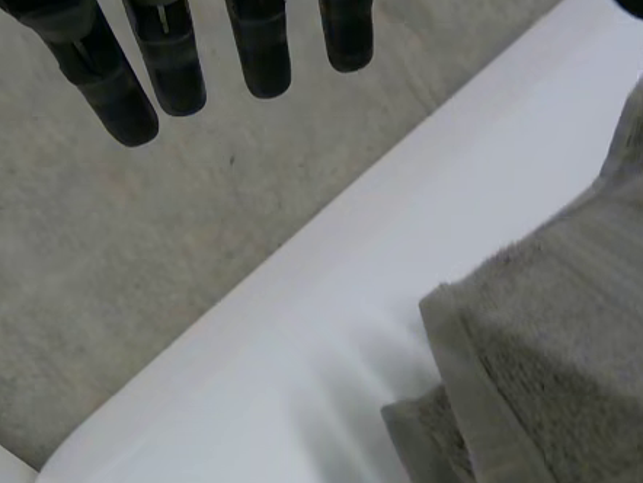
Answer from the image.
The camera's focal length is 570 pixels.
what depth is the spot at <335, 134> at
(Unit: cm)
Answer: approx. 60.8 cm
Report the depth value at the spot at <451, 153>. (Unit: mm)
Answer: approx. 481 mm
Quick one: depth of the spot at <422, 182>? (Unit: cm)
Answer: approx. 47.5 cm
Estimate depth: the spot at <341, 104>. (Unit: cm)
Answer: approx. 60.5 cm
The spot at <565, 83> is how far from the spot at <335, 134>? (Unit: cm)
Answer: approx. 24.2 cm
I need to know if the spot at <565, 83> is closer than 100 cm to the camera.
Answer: yes
